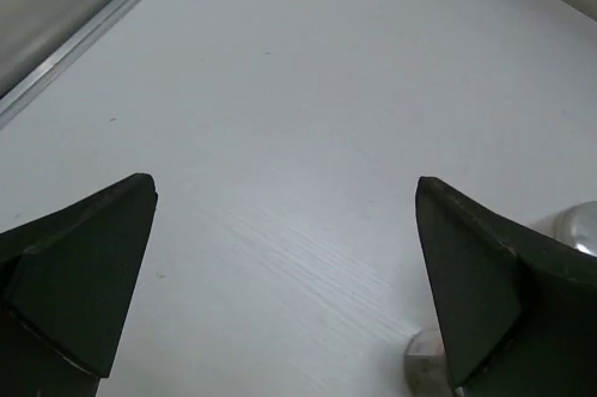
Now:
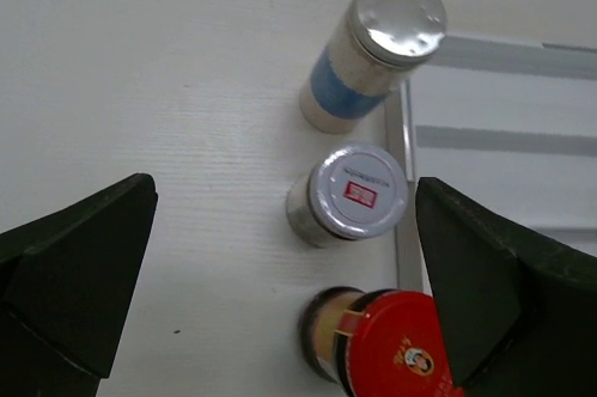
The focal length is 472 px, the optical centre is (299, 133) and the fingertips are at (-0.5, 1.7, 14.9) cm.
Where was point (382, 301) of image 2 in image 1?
out of view
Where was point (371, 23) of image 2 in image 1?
[580, 238]
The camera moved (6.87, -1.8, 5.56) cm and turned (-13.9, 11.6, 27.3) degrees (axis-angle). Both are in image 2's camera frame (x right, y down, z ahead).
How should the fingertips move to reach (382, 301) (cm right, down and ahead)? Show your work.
In image 1: out of view, so can't triangulate
Depth by eye ≈ 24.0 cm
Right of the camera = (x − centre x) × depth / focal length = (382 − 299) × 24.0 / 472 = 4.2 cm
Down from the camera = (y − centre y) × depth / focal length = (301 − 133) × 24.0 / 472 = 8.5 cm
Offset = (right, down, depth) − fingertips = (4.2, 8.5, 24.0) − (-0.5, 1.7, 14.9) = (4.7, 6.8, 9.1) cm
Between the fingers? no
